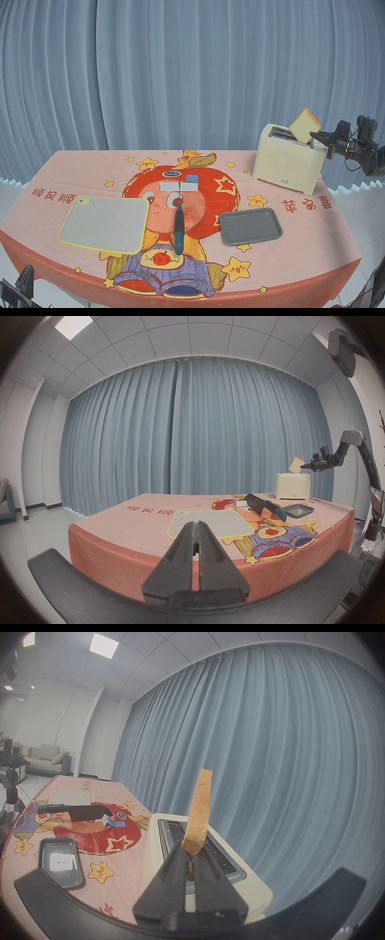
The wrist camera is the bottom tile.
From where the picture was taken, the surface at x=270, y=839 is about 23 inches away.
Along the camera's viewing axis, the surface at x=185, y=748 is 44 inches out.
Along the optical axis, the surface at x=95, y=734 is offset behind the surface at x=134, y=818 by 81 inches.
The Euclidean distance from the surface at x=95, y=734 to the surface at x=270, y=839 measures 176 inches.
